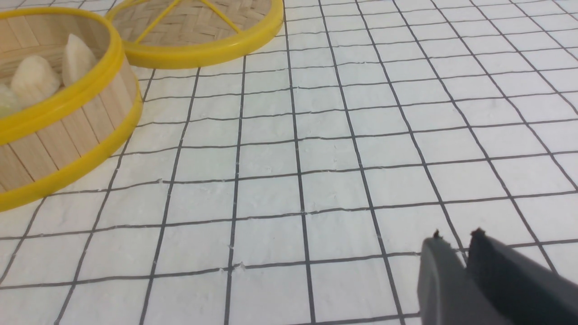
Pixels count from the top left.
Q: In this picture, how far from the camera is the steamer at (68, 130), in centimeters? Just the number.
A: 30.0
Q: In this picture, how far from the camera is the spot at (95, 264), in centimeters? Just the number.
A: 26.4
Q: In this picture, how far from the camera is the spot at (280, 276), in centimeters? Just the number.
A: 25.0
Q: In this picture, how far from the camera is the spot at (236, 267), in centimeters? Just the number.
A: 25.5
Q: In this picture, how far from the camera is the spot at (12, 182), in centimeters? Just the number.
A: 29.1
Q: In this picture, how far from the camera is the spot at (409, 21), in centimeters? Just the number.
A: 48.4
